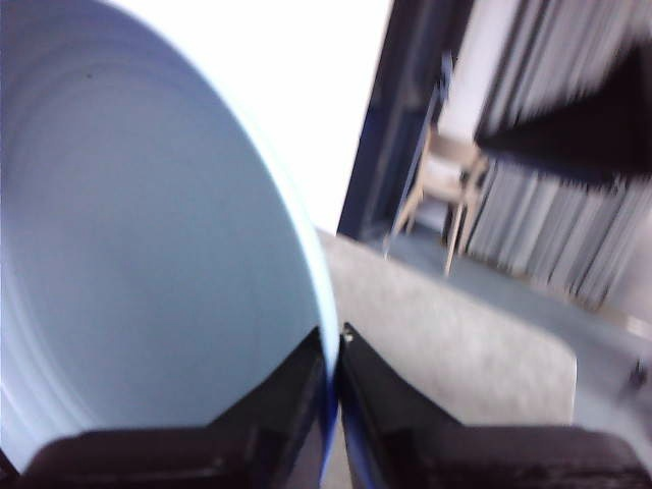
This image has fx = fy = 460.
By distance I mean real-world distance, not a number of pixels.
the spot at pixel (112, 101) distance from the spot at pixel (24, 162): 48 mm
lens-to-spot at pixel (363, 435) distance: 88 mm
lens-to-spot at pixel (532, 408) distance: 615 mm
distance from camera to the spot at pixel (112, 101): 140 mm
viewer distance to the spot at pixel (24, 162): 161 mm
